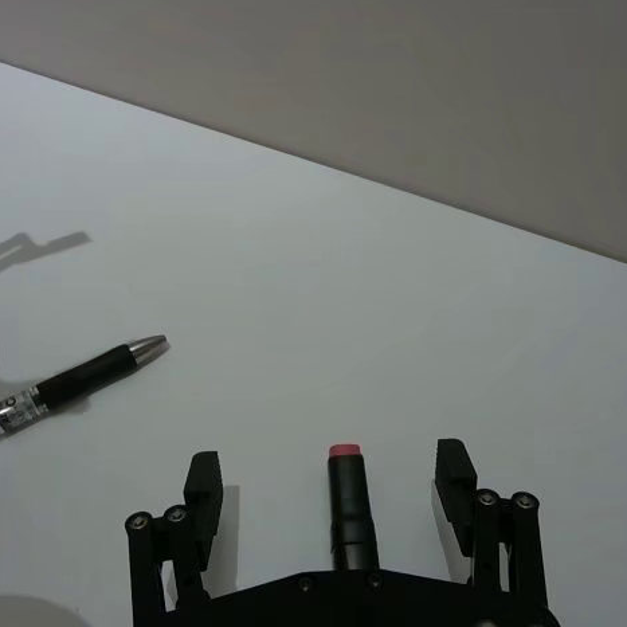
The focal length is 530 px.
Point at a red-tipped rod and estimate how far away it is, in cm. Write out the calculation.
Position in the image: (353, 533)
Endpoints: (332, 508), (370, 506)
Apparent size = sqrt((370 - 332)**2 + (508 - 506)**2) = 38 px
Physical size ~ 1.4 cm
Depth = focal length * physical size / apparent size = 530 * 1.4 / 38 = 19.5 cm
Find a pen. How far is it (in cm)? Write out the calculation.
Position in the image: (22, 408)
Endpoints: (18, 393), (32, 423)
Apparent size = sqrt((32 - 18)**2 + (423 - 393)**2) = 33 px
Physical size ~ 1.4 cm
Depth = focal length * physical size / apparent size = 530 * 1.4 / 33 = 22.5 cm
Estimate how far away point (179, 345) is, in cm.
24.5
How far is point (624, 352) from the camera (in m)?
0.258
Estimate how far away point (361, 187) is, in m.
0.335
